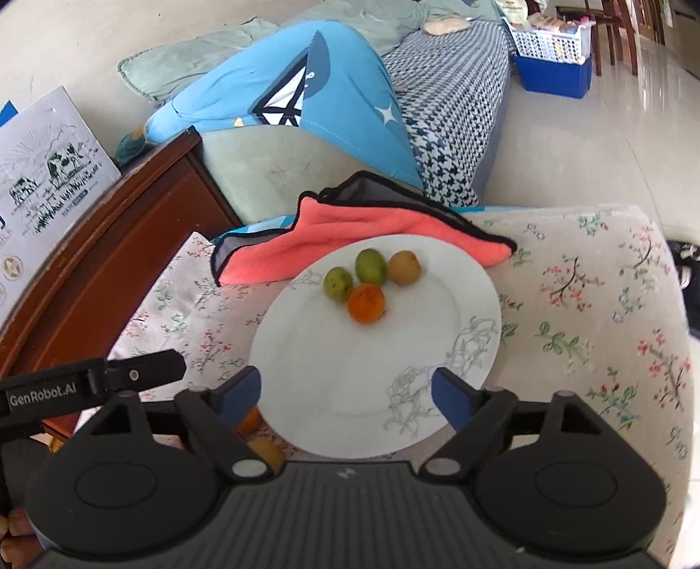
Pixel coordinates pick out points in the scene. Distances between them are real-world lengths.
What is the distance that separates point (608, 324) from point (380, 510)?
22.9 cm

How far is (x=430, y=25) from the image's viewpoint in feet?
3.56

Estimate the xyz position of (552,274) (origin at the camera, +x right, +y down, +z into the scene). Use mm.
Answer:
(165, -9, 230)

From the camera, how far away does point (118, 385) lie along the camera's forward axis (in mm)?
124

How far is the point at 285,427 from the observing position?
212 millimetres

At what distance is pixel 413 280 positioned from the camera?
10.38 inches

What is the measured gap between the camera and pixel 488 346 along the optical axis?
196 mm

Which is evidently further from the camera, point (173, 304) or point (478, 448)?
point (173, 304)

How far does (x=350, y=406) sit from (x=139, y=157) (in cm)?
56.8

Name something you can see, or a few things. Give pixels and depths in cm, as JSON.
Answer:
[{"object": "coral towel", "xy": [372, 228], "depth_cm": 32.0}, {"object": "blue cushion", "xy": [306, 91], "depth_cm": 30.2}, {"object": "white plate", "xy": [333, 395], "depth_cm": 22.8}]

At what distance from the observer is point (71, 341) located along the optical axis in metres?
0.30

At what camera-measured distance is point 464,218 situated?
291mm

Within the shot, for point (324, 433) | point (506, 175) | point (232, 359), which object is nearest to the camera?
point (324, 433)

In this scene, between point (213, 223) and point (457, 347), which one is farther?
point (213, 223)

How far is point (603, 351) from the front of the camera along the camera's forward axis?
17.2cm

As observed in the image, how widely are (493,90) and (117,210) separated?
103.1 centimetres

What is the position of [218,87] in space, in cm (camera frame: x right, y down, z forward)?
(-16.4, -25.0, 33.6)

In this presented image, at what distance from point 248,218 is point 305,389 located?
0.37 m
